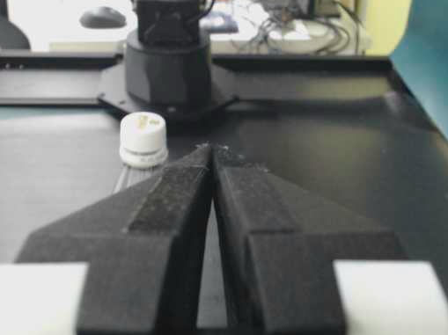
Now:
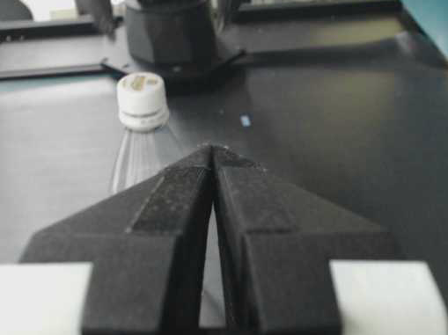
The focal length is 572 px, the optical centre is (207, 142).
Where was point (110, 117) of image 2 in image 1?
[103, 152]
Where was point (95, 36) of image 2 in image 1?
[93, 71]
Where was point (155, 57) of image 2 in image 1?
[151, 96]
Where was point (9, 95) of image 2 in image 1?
[4, 121]
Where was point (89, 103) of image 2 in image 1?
[83, 135]
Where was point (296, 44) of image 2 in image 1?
[288, 94]
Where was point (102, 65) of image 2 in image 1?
[98, 100]
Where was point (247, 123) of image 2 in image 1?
hidden
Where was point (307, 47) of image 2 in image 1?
[299, 99]
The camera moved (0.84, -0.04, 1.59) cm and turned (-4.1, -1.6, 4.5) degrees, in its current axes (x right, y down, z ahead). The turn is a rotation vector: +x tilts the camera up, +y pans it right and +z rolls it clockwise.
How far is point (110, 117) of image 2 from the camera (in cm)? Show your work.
Match in image 1: (103, 152)
Lens distortion: small
With the camera's turn undone = (103, 152) rotated by (4.1, 1.6, -4.5) degrees = (119, 119)
Parallax in x = 119 - 110 = 9 px, too small to triangulate
Estimated depth ≈ 73.1 cm
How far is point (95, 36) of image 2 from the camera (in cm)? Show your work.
Match in image 1: (93, 71)
Lens distortion: small
With the camera's turn undone = (93, 71) rotated by (4.1, 1.6, -4.5) degrees = (102, 38)
Parallax in x = 102 - 95 = 7 px, too small to triangulate
Estimated depth ≈ 97.4 cm
